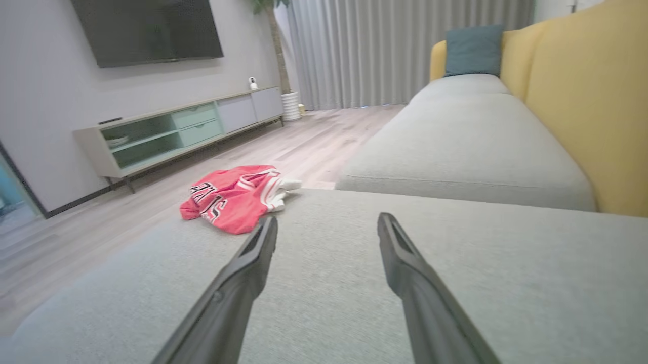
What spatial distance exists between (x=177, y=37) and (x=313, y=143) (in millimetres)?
1572

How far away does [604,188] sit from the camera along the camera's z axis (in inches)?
17.97

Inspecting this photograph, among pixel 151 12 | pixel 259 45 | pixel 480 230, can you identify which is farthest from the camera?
pixel 259 45

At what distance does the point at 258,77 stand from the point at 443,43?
2.222 metres

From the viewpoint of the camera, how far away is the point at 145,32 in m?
1.976

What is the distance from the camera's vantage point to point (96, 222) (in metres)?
1.465

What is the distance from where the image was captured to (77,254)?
1167 mm

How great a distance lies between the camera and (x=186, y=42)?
2293mm

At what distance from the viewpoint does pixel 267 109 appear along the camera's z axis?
2.967 metres

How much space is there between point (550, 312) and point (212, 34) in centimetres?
324.9

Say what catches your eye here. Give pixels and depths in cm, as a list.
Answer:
- low TV cabinet (177,132): 207.3 cm

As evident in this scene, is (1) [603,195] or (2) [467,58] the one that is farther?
(2) [467,58]

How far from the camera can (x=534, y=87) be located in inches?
40.97

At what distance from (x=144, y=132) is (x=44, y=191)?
769 mm

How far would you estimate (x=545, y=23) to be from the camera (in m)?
1.139

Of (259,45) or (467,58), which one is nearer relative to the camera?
(467,58)

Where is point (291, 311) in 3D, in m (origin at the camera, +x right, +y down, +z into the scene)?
(-0.033, 0.110, 0.248)

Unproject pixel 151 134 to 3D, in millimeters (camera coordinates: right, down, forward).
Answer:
(-1437, -562, 2041)
